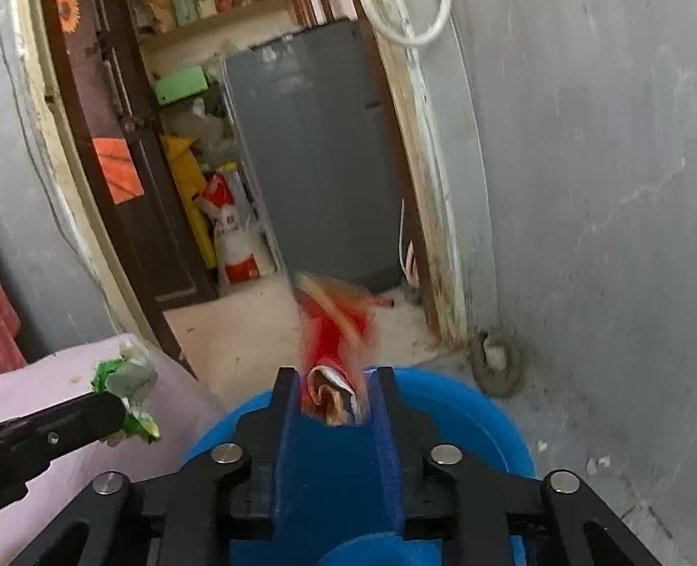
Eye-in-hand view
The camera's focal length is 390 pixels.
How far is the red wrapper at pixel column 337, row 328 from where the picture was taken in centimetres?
Looking through the camera, the red wrapper at pixel column 337, row 328 is about 14.1 centimeters away.
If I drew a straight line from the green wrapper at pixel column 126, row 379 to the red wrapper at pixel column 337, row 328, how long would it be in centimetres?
The segment joining the green wrapper at pixel column 126, row 379 and the red wrapper at pixel column 337, row 328 has a length of 10.1 centimeters.
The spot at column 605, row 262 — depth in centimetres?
The depth of the spot at column 605, row 262 is 49.5 centimeters.
